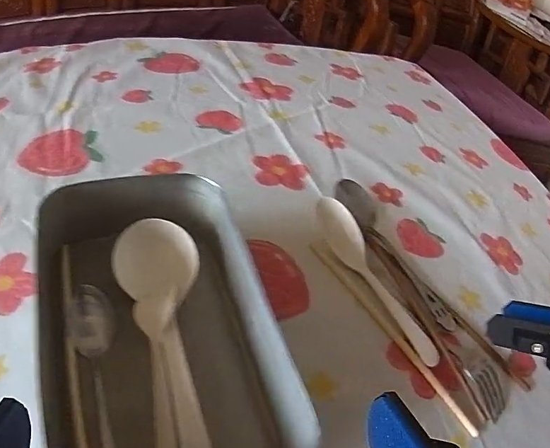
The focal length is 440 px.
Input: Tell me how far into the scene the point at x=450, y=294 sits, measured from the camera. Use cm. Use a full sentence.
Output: The camera is separated from the point at x=450, y=294 by 34.3 centimeters.
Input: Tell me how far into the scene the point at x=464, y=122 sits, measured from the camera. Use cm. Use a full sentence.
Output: The camera is separated from the point at x=464, y=122 by 63.6 centimeters.
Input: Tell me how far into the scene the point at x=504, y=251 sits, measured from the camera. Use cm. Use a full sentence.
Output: The camera is separated from the point at x=504, y=251 by 41.0 centimeters.
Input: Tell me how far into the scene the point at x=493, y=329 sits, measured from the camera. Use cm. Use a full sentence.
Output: The camera is separated from the point at x=493, y=329 by 23.2 centimeters.
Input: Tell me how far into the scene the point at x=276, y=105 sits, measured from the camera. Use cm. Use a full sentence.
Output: The camera is separated from the point at x=276, y=105 by 51.2 centimeters.
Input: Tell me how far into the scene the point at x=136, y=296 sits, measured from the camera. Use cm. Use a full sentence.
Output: The camera is separated from the point at x=136, y=296 by 25.6 centimeters.
